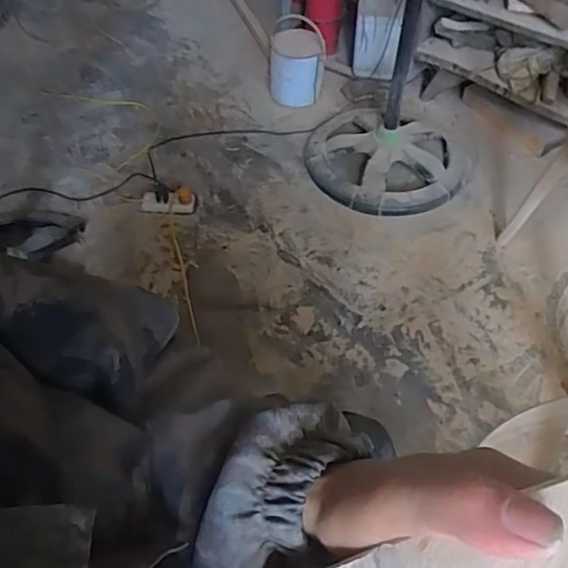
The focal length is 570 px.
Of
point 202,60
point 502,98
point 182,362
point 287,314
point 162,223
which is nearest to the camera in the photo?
point 182,362

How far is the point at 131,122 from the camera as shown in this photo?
1771mm

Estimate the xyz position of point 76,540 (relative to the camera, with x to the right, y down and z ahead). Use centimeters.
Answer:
(-7.9, 9.8, 21.7)

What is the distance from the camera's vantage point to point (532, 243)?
157.4 cm

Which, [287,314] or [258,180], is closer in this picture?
[287,314]

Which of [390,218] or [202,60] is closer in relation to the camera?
[390,218]

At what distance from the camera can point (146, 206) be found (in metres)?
1.547

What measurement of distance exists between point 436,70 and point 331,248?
837mm

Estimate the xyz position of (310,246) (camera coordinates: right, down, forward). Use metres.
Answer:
(0.070, -0.101, 1.523)

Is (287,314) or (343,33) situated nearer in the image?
(287,314)

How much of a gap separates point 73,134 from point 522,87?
53.24 inches

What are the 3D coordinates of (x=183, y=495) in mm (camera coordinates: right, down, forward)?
(-56, 117, 316)

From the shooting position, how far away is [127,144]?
1.710 metres

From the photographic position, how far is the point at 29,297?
11.98 inches

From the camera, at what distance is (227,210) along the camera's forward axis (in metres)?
1.577

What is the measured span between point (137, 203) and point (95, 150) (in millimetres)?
265

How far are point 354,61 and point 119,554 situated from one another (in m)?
1.888

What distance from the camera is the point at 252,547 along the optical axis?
0.285 metres

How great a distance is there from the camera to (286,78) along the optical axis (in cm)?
183.6

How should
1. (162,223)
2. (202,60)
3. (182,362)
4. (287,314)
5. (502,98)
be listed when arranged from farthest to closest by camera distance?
(202,60) > (502,98) > (162,223) > (287,314) > (182,362)

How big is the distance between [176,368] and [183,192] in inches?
47.77

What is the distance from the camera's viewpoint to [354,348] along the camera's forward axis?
1.344 metres

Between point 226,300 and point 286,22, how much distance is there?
975mm
